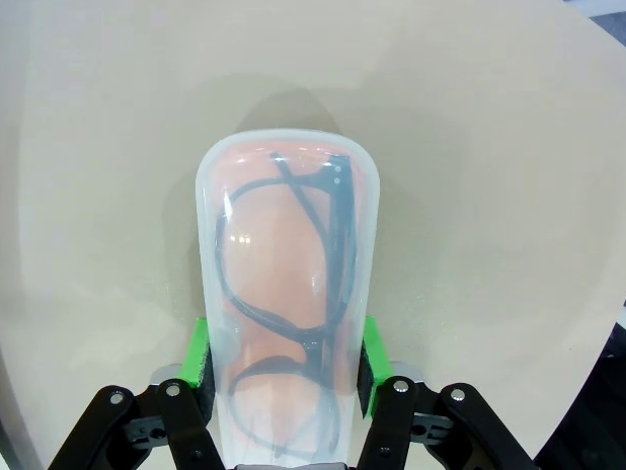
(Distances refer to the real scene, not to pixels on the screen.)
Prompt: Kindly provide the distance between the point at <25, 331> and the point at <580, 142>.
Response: 308 mm

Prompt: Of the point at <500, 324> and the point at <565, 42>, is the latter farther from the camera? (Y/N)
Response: N

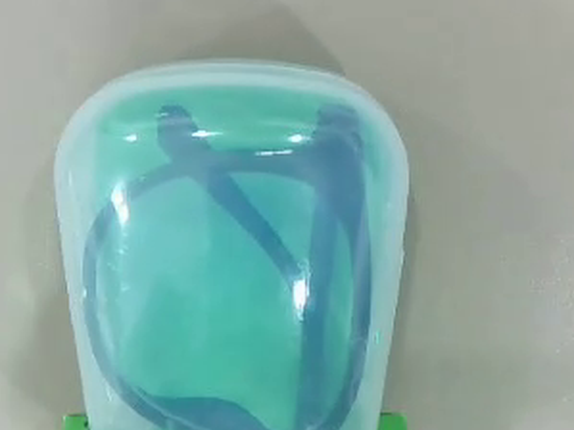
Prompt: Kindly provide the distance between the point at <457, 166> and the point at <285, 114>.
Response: 47 mm

